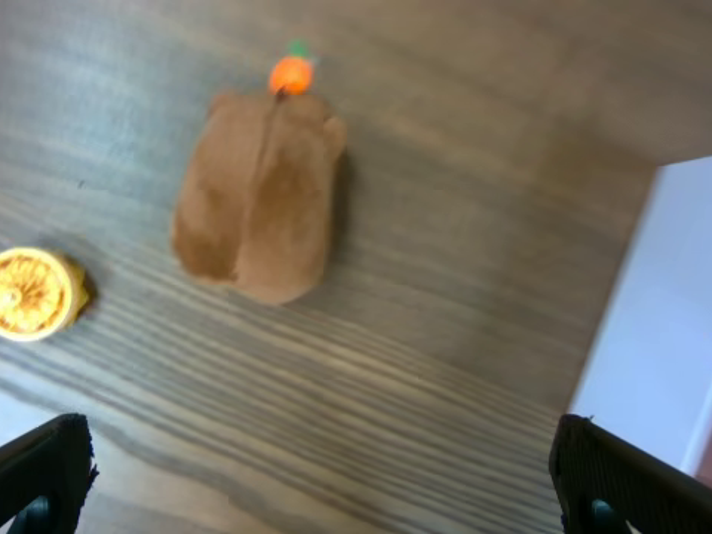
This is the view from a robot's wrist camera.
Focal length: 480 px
Which lies at the greater depth: the small yellow wheel-like toy near x=31, y=294 or the brown plush toy near x=252, y=215?
Answer:
The small yellow wheel-like toy
Work out how long the brown plush toy near x=252, y=215 is. Use m.
Answer:
Approx. 0.099m
Set the gripper width for the brown plush toy near x=252, y=215: how wide is it (m)?
Answer:
Approx. 0.070m
Could you work out the distance between the small yellow wheel-like toy near x=31, y=294 and the brown plush toy near x=252, y=215 (m)?
Answer:
Approx. 0.145m
